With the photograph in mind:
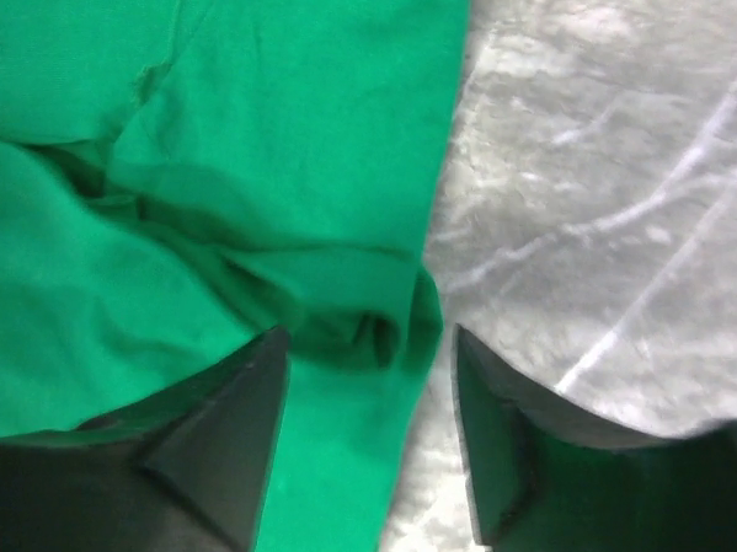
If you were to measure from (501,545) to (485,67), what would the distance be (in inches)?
5.44

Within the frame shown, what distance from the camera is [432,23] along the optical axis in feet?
0.49

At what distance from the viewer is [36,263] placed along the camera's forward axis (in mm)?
191

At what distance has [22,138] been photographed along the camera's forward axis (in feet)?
0.57

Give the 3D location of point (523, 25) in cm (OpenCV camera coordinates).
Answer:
(4.9, -8.0, 15.1)

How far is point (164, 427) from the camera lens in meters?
0.07

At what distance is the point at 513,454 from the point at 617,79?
5.21 inches

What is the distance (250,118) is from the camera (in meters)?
0.17

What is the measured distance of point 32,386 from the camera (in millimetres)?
218

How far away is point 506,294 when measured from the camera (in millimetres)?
186

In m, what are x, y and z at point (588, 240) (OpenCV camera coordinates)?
(0.081, -0.013, 0.174)

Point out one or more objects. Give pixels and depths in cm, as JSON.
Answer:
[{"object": "green t-shirt", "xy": [229, 194], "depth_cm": 16.8}]

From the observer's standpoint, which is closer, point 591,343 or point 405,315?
point 405,315

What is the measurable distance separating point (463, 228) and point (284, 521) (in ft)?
0.47

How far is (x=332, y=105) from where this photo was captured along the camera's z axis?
16.2 cm

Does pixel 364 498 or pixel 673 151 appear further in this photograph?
pixel 364 498

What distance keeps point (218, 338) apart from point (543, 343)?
127 millimetres

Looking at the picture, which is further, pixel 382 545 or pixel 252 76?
pixel 382 545
